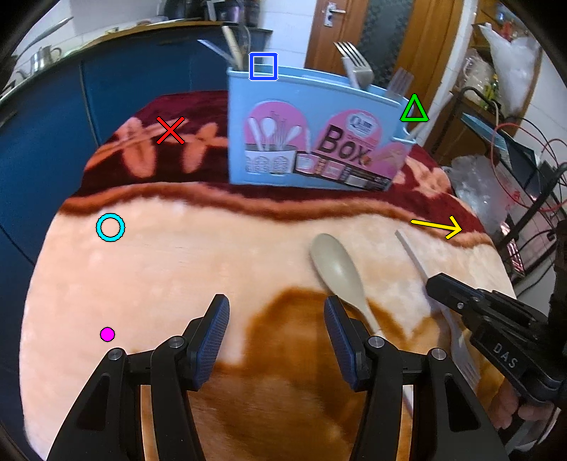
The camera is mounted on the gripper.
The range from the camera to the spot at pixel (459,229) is 21.4 cm.
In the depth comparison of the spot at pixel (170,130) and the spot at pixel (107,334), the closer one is the spot at pixel (107,334).
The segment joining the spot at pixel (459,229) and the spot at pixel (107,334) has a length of 37.7 cm.
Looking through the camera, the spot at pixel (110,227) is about 14.8 cm away.
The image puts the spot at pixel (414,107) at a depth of 101.1 cm.
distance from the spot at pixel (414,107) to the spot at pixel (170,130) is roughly 146.0 cm
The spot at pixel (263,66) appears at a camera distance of 15.7 cm.
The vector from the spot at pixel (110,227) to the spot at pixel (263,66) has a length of 20.1 cm.
